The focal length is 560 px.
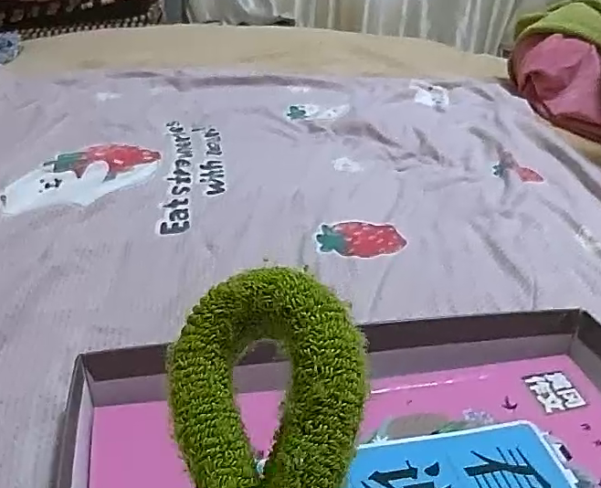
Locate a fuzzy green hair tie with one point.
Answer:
(267,473)

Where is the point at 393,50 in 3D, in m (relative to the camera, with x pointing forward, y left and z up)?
(1.333, -0.228, 0.486)

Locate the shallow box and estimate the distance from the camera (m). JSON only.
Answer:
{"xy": [459, 327], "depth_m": 0.311}

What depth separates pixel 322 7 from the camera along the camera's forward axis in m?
2.619

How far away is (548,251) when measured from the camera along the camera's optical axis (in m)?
0.459

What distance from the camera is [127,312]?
335 millimetres

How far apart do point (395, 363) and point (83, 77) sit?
74.9 cm

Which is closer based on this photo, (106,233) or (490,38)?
(106,233)

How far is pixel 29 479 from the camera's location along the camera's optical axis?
215 mm

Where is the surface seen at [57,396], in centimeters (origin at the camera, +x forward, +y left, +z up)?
(26.4, 12.5, -7.5)

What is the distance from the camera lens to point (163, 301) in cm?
35.0

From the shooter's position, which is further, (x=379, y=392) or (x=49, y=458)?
(x=379, y=392)

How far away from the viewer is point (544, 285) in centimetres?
41.1

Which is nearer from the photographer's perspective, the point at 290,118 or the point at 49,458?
the point at 49,458

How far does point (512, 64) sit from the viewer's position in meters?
1.056

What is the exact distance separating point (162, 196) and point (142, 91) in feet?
1.166

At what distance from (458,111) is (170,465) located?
692 mm

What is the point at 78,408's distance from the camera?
0.776 feet

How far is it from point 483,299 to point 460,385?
10.9cm
